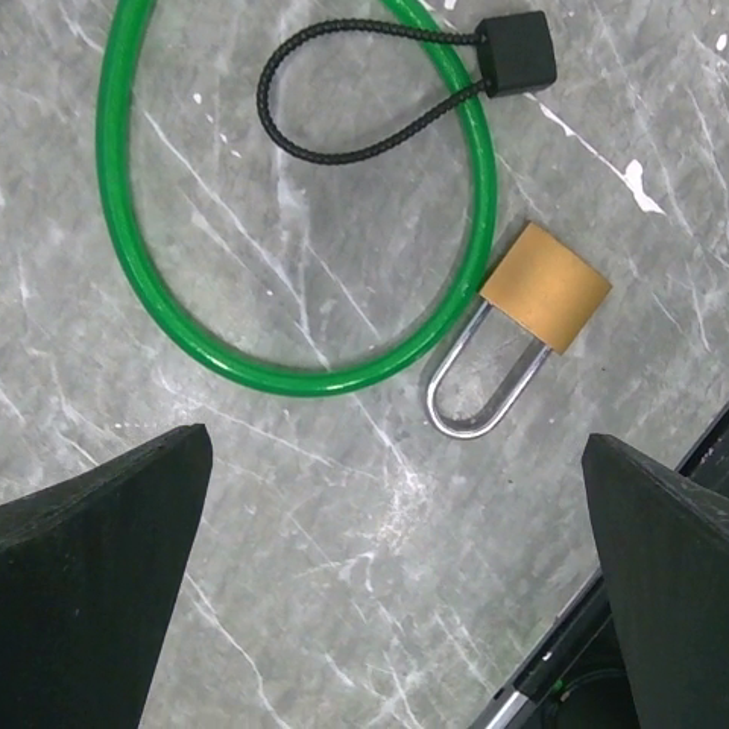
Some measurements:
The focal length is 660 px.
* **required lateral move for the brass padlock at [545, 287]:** Right
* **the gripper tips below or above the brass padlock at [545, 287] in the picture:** Below
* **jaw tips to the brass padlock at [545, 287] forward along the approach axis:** 6 in
